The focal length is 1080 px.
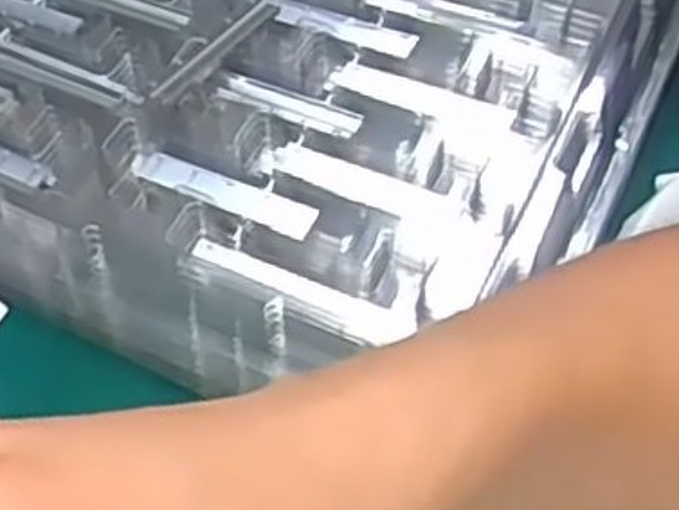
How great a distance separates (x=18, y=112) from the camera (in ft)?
1.63

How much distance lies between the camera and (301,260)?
44.8 cm

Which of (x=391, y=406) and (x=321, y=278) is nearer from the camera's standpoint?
(x=391, y=406)

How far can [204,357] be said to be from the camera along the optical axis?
431 millimetres

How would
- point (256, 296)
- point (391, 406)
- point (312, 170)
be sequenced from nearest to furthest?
point (391, 406) → point (256, 296) → point (312, 170)

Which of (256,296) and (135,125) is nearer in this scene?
(256,296)

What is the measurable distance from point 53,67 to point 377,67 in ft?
0.52

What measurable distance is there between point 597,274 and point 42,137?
10.47 inches

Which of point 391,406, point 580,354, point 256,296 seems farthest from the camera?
point 256,296

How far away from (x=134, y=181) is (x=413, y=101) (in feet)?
0.43

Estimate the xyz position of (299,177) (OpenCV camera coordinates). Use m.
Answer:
(-0.017, -0.034, 0.469)

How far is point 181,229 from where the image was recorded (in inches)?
17.93

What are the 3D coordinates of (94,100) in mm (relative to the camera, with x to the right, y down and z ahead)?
(-116, -73, 499)

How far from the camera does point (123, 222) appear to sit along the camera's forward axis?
1.458ft

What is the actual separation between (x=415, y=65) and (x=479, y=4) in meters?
0.05

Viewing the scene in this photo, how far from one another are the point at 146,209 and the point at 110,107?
6.5 centimetres

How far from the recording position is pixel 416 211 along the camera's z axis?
0.46 metres

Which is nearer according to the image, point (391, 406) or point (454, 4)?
point (391, 406)

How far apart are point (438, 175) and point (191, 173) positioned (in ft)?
0.34

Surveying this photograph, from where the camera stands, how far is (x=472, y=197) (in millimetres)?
457

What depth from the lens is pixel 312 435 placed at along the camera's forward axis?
0.23m

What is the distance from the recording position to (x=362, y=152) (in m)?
0.48

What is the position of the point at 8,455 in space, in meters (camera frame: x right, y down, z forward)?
(-0.063, 0.038, 0.205)
